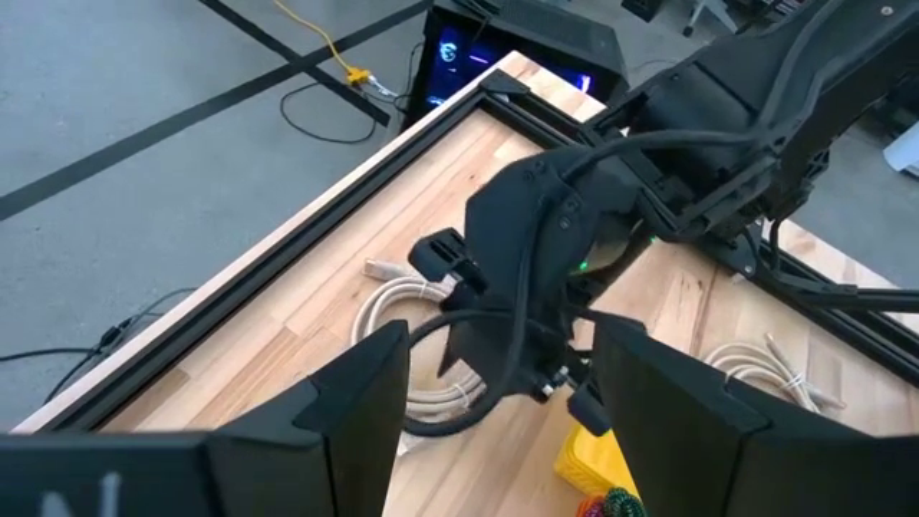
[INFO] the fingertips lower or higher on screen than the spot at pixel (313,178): lower
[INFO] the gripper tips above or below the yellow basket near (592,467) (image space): above
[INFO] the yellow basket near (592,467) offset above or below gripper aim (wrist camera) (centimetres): 21.6 down
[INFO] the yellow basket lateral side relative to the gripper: right
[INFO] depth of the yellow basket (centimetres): 35.8
